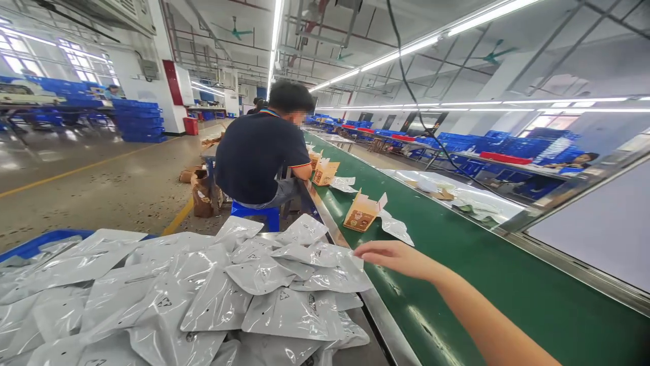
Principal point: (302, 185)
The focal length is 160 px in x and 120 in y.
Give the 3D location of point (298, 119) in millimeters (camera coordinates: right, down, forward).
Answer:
(-19, -416, 760)

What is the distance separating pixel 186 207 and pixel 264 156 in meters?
1.401

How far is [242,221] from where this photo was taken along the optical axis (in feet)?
1.521

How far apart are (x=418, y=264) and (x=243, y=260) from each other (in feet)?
0.996

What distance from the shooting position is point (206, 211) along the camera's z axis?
1433 millimetres

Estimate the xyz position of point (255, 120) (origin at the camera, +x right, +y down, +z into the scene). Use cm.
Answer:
(-21.0, -38.6, 72.0)

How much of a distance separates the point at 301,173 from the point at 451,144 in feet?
19.444

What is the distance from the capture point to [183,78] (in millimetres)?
3419

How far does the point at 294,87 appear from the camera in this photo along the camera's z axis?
70.9 centimetres

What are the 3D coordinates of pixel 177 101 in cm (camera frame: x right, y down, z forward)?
(-314.5, -279.8, 403.7)

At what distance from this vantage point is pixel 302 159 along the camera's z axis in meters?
0.807

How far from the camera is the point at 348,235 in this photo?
0.534 meters

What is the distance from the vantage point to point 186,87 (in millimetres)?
3780

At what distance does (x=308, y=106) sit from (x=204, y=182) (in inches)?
41.94

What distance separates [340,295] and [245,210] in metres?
0.792

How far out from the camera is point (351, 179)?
853mm

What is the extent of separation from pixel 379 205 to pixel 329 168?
1.118 ft

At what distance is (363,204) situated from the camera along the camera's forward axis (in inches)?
18.90
